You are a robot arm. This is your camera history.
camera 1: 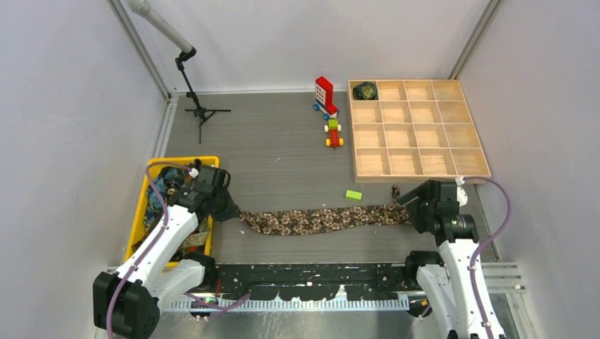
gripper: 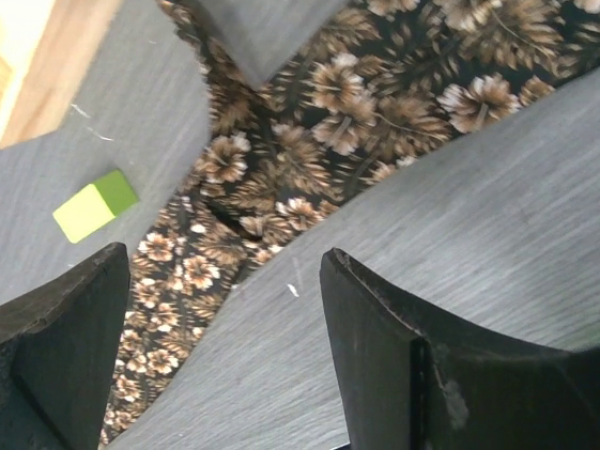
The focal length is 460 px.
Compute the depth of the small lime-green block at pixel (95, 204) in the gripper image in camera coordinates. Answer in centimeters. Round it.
28 centimeters
